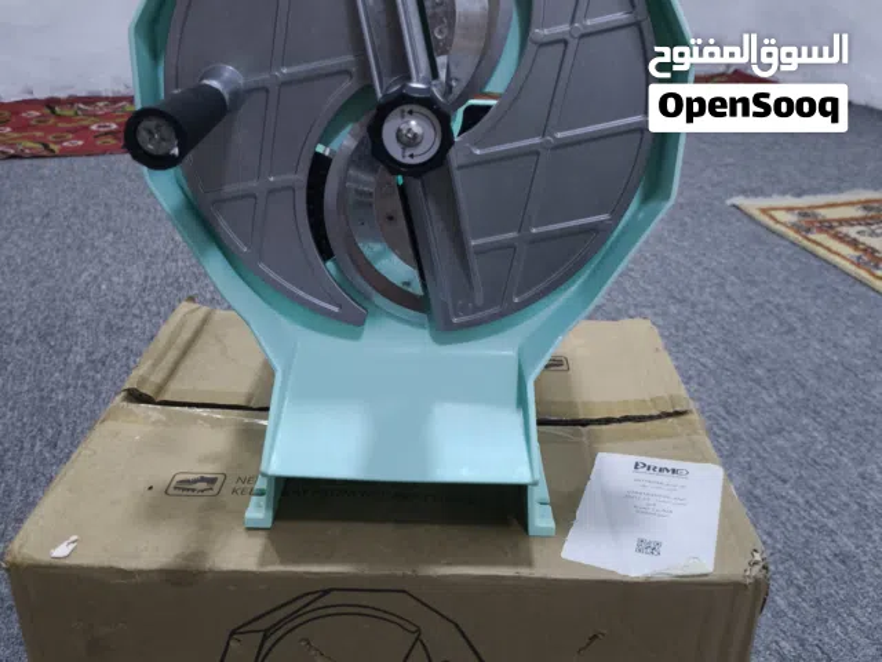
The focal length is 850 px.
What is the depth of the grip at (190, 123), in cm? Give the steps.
Edge pixels: (228, 65), (135, 161)
Physical size ~ 6.4 cm
Size in pixels = sqrt((228 - 135)**2 + (161 - 65)**2) = 134 px
Depth = focal length * physical size / size in pixels = 850 * 6.4 / 134 = 40.6 cm
